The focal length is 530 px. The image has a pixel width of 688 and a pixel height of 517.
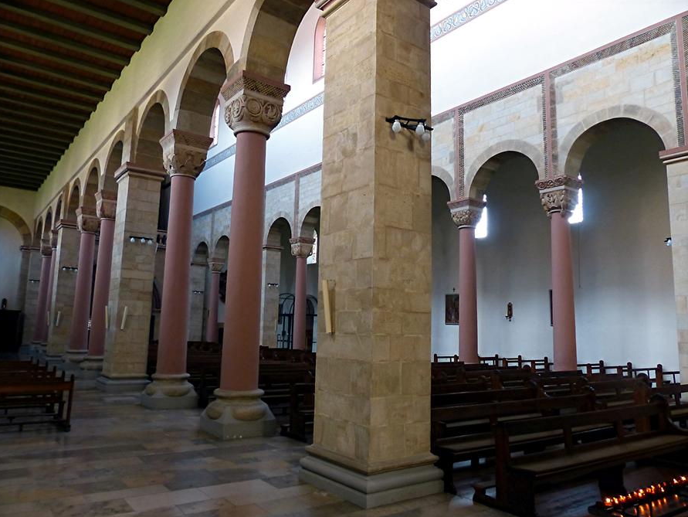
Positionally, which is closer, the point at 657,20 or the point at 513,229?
the point at 657,20

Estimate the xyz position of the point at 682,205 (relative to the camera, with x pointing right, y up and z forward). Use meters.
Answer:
(5.89, 0.91, 9.21)

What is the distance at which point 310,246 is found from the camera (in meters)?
19.1

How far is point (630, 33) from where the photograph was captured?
10.7 m

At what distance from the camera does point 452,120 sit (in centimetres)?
1416

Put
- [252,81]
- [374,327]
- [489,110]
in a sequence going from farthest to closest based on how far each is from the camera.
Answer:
[489,110] → [252,81] → [374,327]

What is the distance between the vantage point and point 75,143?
17703 mm

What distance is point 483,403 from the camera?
19.1 ft

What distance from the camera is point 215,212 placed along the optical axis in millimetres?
24327

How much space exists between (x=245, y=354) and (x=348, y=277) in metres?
2.78

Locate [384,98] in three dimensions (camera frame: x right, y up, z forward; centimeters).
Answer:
(35, 138, 456)

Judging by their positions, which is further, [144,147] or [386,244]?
[144,147]

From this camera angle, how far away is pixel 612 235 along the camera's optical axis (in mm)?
14428

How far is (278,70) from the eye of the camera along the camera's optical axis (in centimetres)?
735

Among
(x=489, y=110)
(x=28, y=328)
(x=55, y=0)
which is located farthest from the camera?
(x=28, y=328)

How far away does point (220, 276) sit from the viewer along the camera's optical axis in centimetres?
2496

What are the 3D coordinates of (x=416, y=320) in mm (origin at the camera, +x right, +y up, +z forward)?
(623, -531, 4539)

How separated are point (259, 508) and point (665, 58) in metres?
10.6

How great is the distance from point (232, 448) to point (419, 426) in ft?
8.31

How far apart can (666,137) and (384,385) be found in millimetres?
8461

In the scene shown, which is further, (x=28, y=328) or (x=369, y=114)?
(x=28, y=328)

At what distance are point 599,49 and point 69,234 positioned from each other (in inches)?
641

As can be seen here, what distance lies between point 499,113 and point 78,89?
1106 cm
